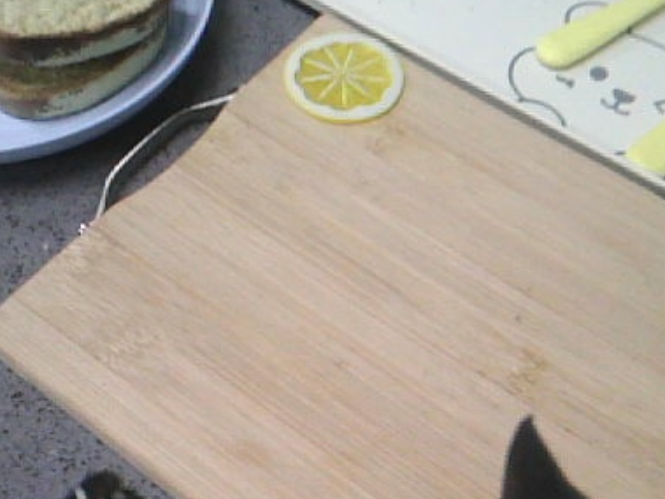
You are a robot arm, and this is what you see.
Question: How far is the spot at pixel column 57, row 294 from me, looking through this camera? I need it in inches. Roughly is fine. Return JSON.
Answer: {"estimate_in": 14}

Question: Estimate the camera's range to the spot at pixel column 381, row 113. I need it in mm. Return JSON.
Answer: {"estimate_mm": 417}

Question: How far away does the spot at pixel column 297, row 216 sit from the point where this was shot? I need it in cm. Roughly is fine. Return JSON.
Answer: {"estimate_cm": 38}

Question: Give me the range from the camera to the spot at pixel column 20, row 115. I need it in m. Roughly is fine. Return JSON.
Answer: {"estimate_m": 0.41}

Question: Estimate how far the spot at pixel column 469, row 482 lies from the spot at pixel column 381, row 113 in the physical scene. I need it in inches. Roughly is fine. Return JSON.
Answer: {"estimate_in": 7}

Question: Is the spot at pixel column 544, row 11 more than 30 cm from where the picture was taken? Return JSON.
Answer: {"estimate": true}

